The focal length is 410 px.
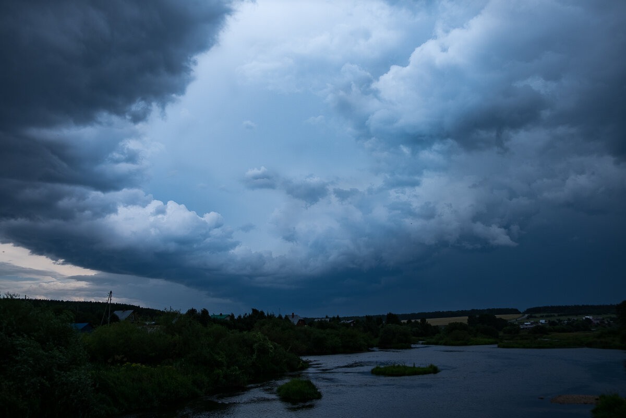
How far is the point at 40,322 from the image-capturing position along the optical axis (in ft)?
87.0

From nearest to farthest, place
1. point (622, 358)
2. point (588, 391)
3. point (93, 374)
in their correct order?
point (93, 374)
point (588, 391)
point (622, 358)

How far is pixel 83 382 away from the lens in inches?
1001

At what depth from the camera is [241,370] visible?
48.8m

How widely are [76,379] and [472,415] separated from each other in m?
27.1

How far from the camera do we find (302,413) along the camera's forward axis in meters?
31.6

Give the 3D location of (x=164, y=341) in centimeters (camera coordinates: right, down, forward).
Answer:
(-1609, 1434, 4394)

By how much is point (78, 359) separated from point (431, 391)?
31.6 meters

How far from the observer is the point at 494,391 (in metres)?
39.9

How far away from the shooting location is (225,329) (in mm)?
56188

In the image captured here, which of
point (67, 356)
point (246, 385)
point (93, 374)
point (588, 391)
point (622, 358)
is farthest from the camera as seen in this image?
point (622, 358)

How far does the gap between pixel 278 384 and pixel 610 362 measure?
5141 cm

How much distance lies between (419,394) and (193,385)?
22156 millimetres

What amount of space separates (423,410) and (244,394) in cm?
1843

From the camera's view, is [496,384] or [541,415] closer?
[541,415]

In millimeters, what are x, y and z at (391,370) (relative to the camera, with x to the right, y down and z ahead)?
(10908, 22433, 56500)

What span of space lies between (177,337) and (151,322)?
6.61m

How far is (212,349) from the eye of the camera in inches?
1891

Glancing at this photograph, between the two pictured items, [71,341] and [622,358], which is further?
[622,358]

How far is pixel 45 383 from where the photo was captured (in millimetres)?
24219

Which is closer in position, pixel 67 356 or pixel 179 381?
pixel 67 356

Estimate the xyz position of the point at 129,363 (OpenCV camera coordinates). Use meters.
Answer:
(-17.06, 14.30, 37.72)

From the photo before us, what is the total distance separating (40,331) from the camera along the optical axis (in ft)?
85.9
